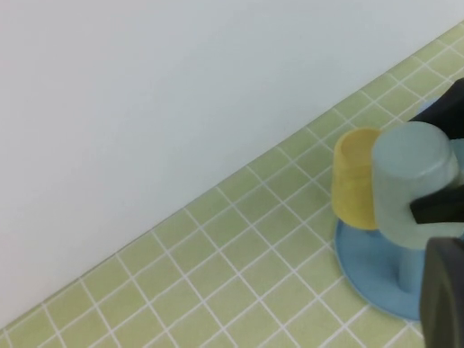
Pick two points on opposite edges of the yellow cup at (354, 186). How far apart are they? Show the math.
True span ≈ 9.7 cm
Edges: (352, 227), (357, 129)
Span in the image = √((357 − 352)² + (227 − 129)²) = 98 px
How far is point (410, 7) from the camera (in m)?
0.669
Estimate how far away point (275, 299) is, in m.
0.550
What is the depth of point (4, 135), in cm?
44.5
